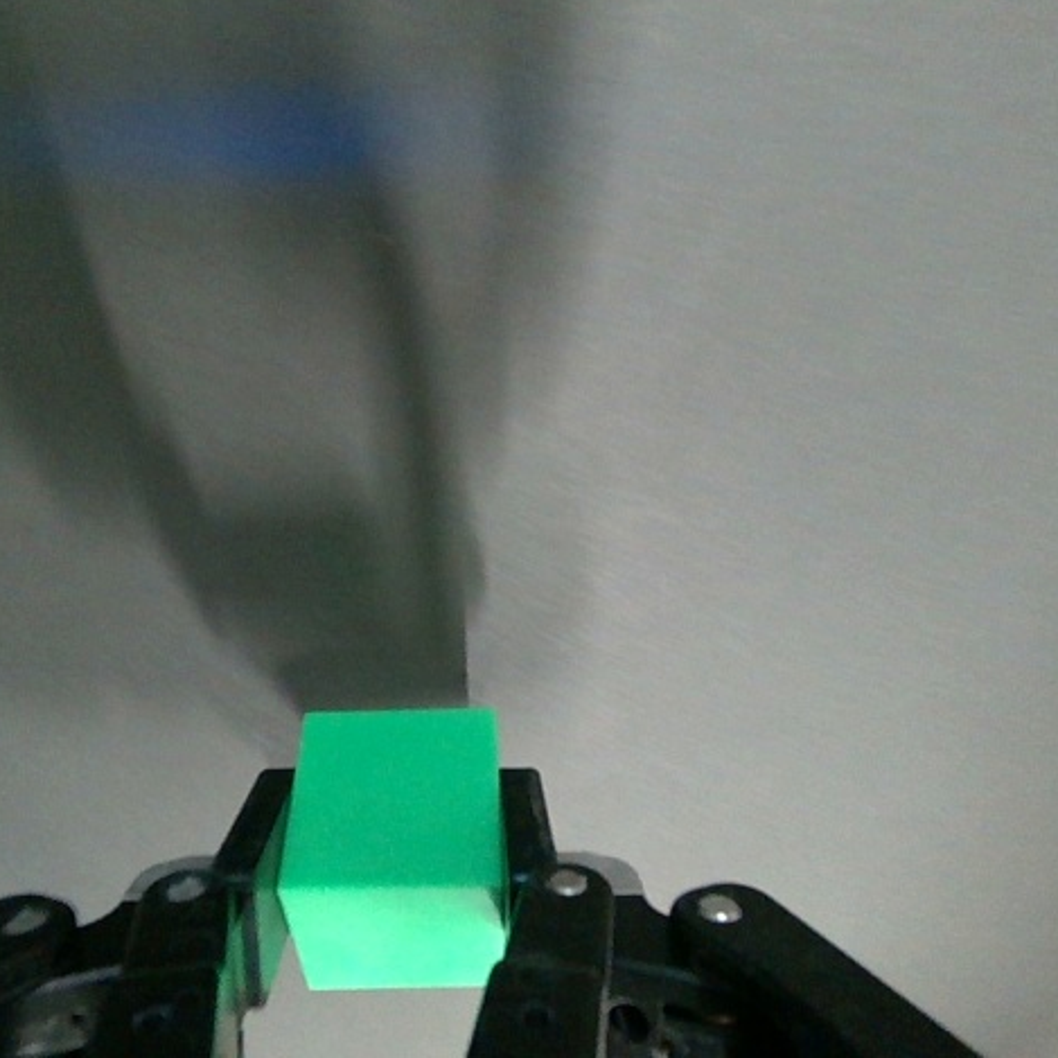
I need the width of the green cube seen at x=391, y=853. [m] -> 0.035 meters wide.
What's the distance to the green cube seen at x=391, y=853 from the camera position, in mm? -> 135 millimeters or so.
